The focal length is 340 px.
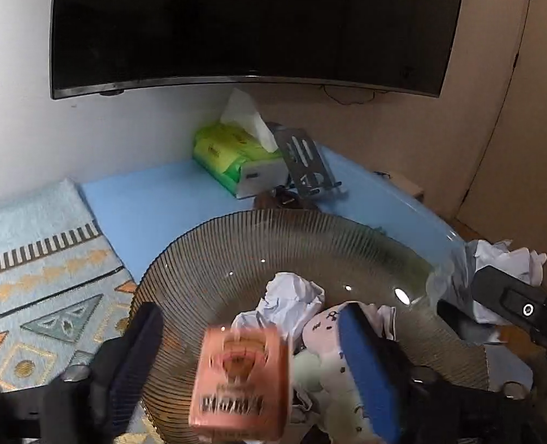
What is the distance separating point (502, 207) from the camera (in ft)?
6.499

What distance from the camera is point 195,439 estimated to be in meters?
0.164

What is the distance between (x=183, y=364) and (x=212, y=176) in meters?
0.322

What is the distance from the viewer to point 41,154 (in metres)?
0.339

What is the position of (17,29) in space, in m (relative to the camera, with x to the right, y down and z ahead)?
(-0.273, -0.212, 0.237)

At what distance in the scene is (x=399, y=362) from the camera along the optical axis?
0.082 m

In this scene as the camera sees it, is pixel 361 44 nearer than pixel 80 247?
No

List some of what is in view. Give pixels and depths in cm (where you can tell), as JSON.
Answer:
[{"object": "pink box", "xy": [239, 384]}, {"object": "patterned mat", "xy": [34, 272], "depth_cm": 26.8}, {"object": "pale plush toy", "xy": [333, 381], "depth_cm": 19.4}, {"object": "ribbed glass plate", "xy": [208, 261]}, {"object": "green tissue pack", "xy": [235, 152], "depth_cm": 44.1}]

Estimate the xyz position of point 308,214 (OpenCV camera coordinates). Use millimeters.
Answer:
(33, -8, 321)

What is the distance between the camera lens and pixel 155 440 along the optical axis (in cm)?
18.3

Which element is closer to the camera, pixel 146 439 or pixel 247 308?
pixel 146 439

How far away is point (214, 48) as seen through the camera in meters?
0.326

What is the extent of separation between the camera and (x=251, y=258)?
296 millimetres

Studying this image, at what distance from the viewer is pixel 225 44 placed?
33.2cm

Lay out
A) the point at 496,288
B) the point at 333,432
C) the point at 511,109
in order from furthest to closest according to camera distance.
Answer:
the point at 511,109 → the point at 333,432 → the point at 496,288

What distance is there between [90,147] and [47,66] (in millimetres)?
128

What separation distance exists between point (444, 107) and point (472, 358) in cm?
120.1

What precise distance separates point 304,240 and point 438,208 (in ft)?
6.050
